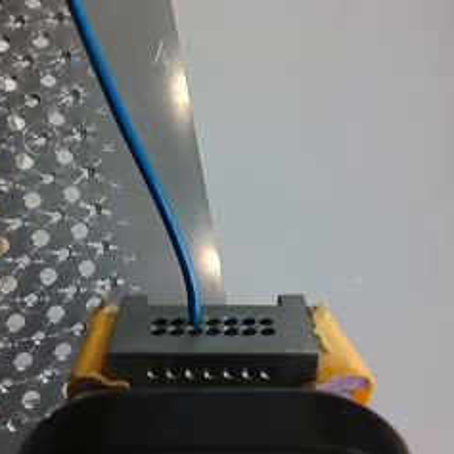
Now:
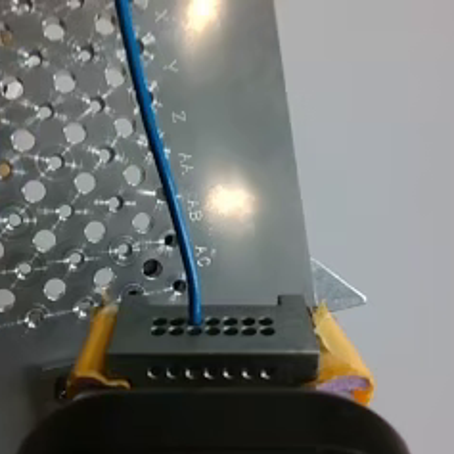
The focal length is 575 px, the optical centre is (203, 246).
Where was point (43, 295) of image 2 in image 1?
[13, 367]
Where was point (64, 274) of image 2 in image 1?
[30, 349]
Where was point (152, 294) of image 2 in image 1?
hidden
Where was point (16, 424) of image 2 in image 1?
out of view
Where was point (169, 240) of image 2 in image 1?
hidden
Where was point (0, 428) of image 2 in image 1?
out of view
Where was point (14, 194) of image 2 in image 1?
out of view
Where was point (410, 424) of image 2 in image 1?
out of view
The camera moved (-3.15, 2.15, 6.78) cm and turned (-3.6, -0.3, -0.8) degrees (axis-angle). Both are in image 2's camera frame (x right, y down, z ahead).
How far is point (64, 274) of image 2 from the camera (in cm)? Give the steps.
Same point in image 1: (30, 349)
Lens distortion: small
With the camera's turn undone = (30, 349) rotated by (3.6, 0.3, 0.8) degrees = (34, 310)
Parallax in y = 310 − 274 = 36 px
Pixels from centre = 310 − 246 = 64 px
Depth = (focal length × move down − pixels from centre × move ahead) / parallax = (575 × 2.15 − 64 × 6.78) / 36 = (1236.25 − 433.92) / 36 = 802.33 / 36 = 22.3 cm
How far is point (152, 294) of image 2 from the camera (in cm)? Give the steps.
Same point in image 1: hidden, so can't triangulate
Depth by eye ≈ 24.4 cm
